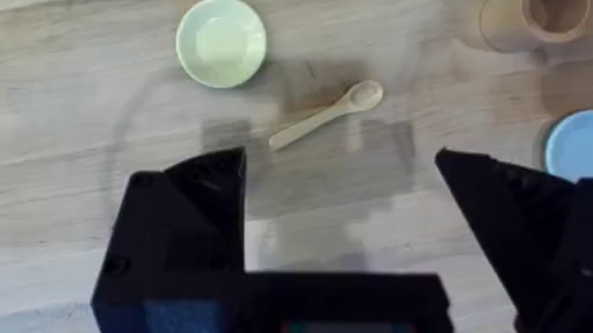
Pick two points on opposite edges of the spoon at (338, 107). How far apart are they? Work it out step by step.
True size ~ 11.4 cm
Edge pixels: (268, 143), (382, 86)
Apparent size = sqrt((382 - 268)**2 + (143 - 86)**2) = 127 px
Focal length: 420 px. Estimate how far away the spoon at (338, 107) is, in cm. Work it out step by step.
Distance = focal length * true size / apparent size = 420 * 11.4 / 127 = 37.7 cm
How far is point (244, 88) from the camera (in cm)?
38.5
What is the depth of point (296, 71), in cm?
38.3
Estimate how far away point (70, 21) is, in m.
0.386
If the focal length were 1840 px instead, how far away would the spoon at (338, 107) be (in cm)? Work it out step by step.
Distance = focal length * true size / apparent size = 1840 * 11.4 / 127 = 165.2 cm
